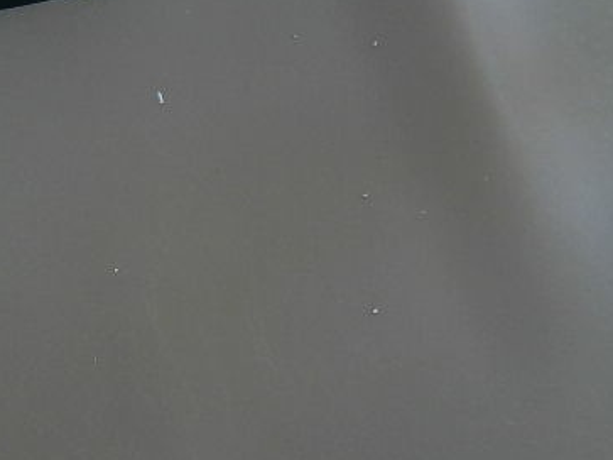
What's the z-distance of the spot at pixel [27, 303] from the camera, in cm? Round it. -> 37
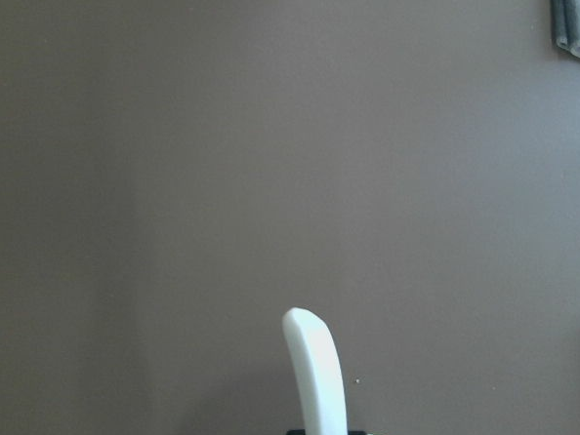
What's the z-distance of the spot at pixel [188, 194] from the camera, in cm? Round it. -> 28
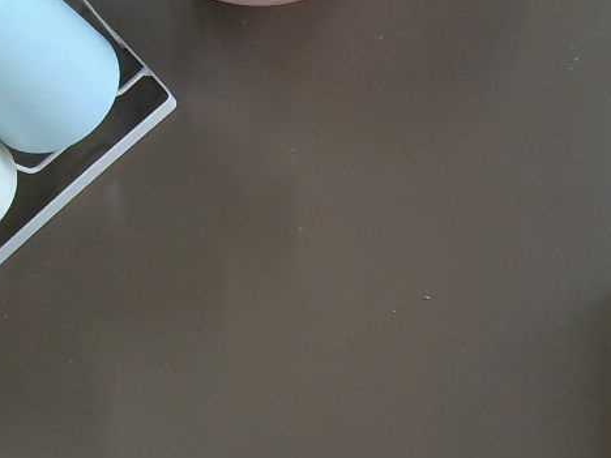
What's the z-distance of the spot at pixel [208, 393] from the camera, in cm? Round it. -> 38
